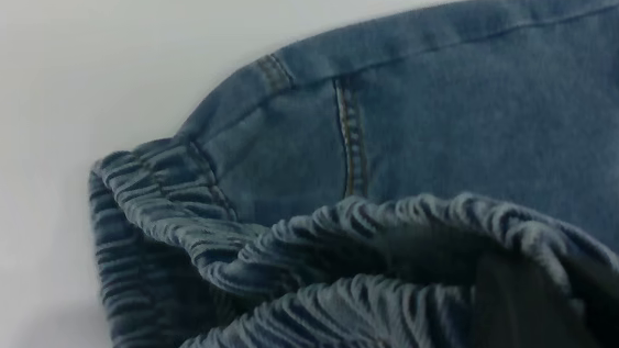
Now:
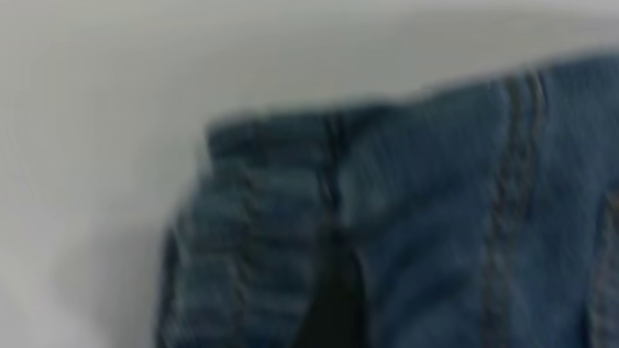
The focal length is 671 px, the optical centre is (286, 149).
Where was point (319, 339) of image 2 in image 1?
on the gripper
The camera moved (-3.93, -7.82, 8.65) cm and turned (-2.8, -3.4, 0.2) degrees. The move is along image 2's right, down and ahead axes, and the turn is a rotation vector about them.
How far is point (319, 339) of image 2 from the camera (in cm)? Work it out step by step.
Same point in image 1: it moves with the camera, so can't triangulate
Depth by eye ≈ 9.4 cm
